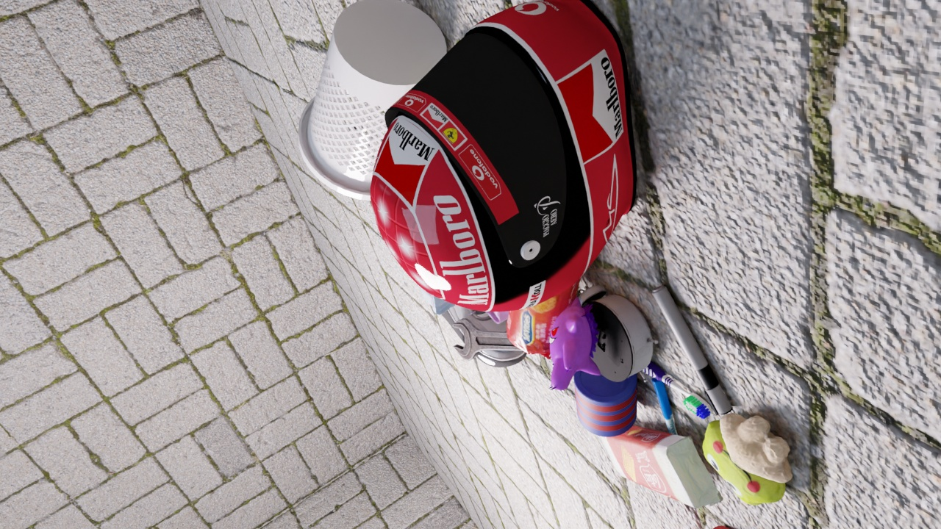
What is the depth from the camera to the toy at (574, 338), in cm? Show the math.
Edges: (566, 307), (568, 387)
Physical span across the view ≈ 8.7 cm
Span in pixels = sqrt((568 - 566)^2 + (387 - 307)^2) = 80 px
Focal length ≈ 670 px
Depth = focal length * physical span / span in pixels = 670 * 8.7 / 80 = 72.9 cm
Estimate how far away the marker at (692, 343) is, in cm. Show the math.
Edges: (657, 286), (726, 413)
Physical span across the view ≈ 14.2 cm
Span in pixels = sqrt((726 - 657)^2 + (413 - 286)^2) = 145 px
Depth = focal length * physical span / span in pixels = 670 * 14.2 / 145 = 65.6 cm
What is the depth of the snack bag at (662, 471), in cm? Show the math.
Edges: (602, 439), (717, 488)
Physical span across the view ≈ 15.3 cm
Span in pixels = sqrt((717 - 602)^2 + (488 - 439)^2) = 125 px
Depth = focal length * physical span / span in pixels = 670 * 15.3 / 125 = 82.0 cm
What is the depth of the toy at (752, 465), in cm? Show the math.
Edges: (752, 416), (752, 505)
Physical span across the view ≈ 8.5 cm
Span in pixels = 505 - 416 = 89 px
Depth = focal length * physical span / span in pixels = 670 * 8.5 / 89 = 64.0 cm
